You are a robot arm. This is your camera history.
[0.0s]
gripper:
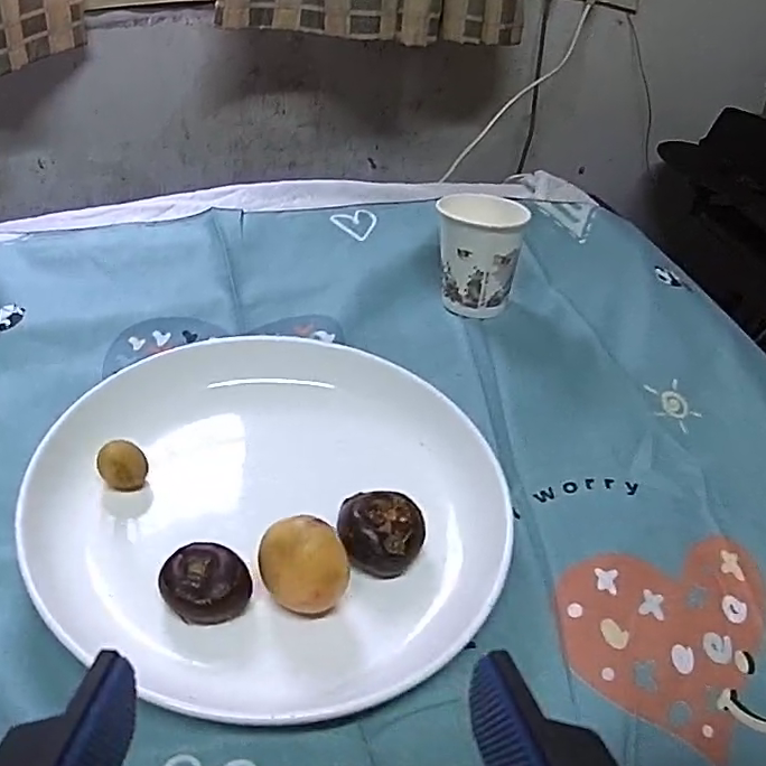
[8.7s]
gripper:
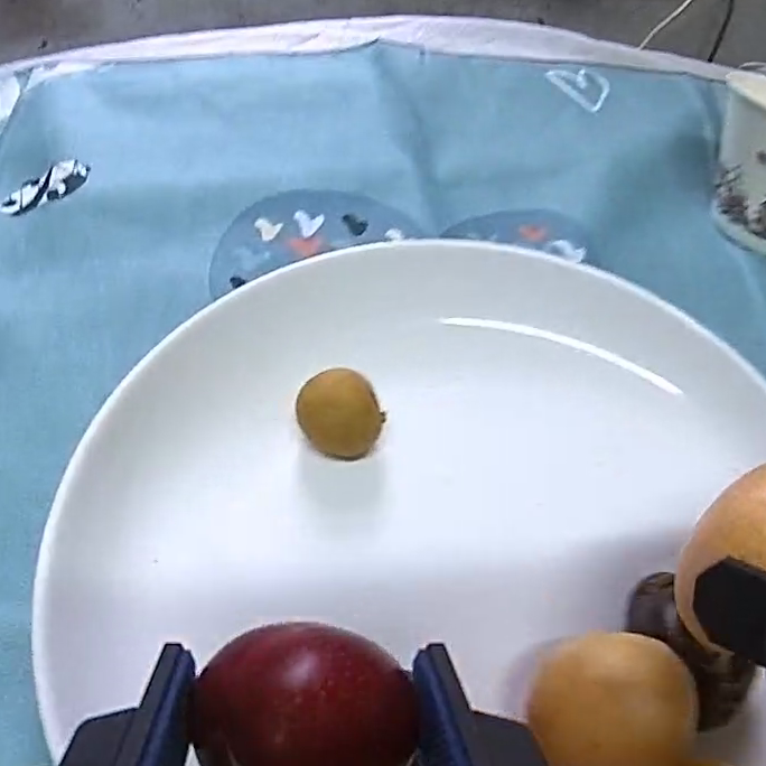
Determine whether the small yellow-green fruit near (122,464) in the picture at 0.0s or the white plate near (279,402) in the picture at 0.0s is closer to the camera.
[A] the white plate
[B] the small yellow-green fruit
B
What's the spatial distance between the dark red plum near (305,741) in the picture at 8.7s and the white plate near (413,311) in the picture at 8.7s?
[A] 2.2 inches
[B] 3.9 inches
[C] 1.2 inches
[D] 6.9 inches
D
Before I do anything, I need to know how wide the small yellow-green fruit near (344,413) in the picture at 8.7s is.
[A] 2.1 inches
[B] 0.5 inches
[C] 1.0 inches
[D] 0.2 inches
C
